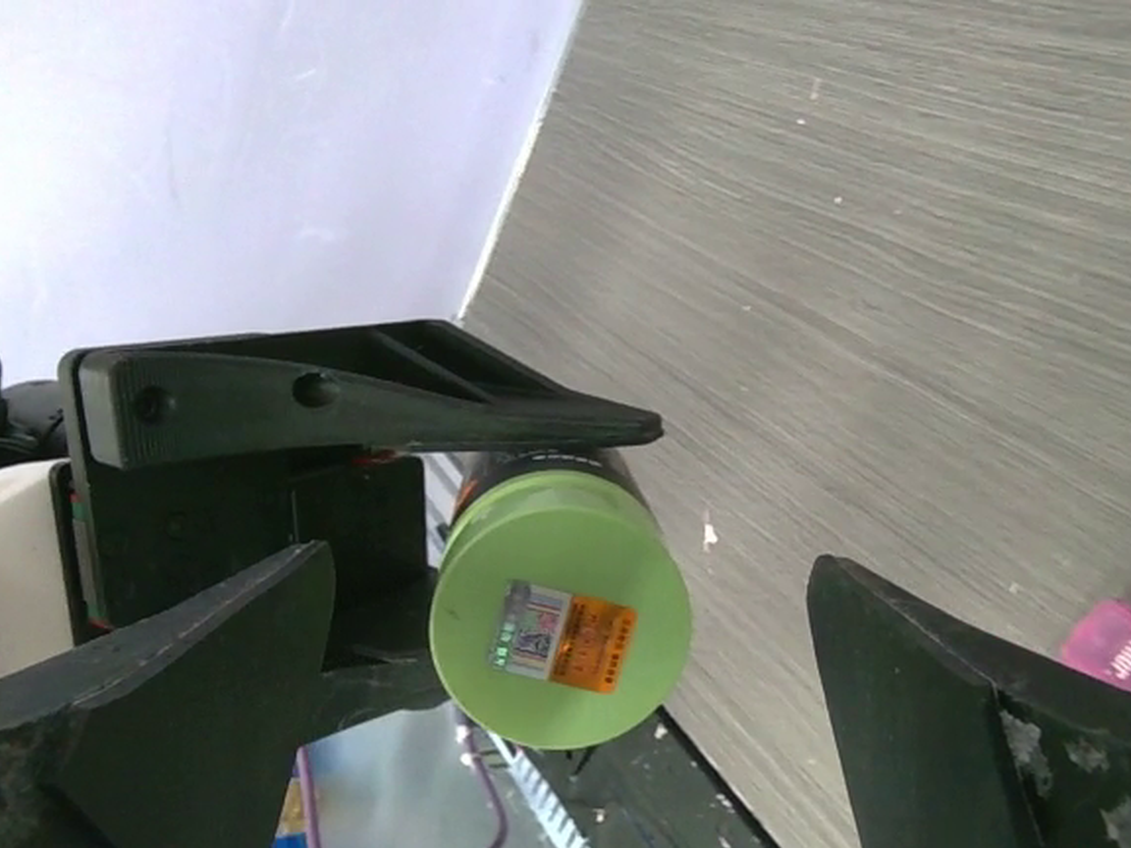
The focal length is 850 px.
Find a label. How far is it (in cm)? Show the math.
Pixel: (566, 633)
Edges: (502, 623), (625, 651)
Apparent size = sqrt((625 - 502)^2 + (651 - 623)^2) = 126 px
True size: about 2.4 cm
Depth = focal length * true size / apparent size = 850 * 2.4 / 126 = 16.2 cm
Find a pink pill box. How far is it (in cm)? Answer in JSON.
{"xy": [1122, 648], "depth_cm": 29.5}
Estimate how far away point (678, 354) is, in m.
0.51
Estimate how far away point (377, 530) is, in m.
0.22
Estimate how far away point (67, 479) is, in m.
0.18
